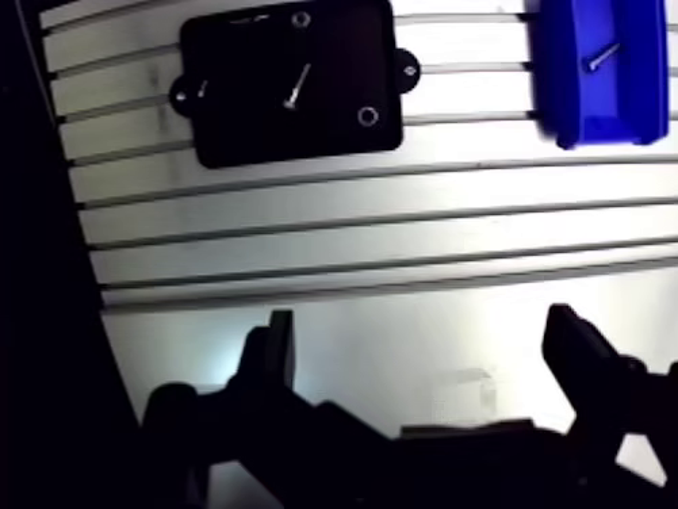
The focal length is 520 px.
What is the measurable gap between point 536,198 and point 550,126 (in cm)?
7.8

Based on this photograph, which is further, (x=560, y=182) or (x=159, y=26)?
(x=560, y=182)

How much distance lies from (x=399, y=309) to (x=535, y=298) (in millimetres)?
156

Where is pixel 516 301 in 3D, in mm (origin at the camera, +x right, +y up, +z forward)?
(198, -52, 558)

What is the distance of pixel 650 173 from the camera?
50.6 centimetres

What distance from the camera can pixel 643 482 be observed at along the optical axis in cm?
8.4

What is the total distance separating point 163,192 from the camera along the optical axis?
52.7 cm

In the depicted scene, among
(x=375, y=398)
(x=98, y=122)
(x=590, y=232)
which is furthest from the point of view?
(x=375, y=398)

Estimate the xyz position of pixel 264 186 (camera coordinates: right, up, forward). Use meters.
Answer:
(-0.075, 0.069, 0.522)

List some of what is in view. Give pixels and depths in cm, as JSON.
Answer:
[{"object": "slotted aluminium table", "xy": [409, 224], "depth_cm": 53.4}, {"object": "flat black plastic tray", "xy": [248, 127], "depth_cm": 48.4}, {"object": "open blue plastic bin", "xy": [632, 100], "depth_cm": 45.7}]

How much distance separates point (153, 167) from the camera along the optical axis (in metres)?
0.512

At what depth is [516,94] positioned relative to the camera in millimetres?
479

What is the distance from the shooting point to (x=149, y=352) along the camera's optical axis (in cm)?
58.6

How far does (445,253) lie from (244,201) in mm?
218

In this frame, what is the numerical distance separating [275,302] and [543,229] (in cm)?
30.2

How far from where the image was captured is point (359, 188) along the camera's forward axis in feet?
1.708

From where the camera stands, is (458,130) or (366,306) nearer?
(458,130)

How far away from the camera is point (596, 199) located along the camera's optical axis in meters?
0.519
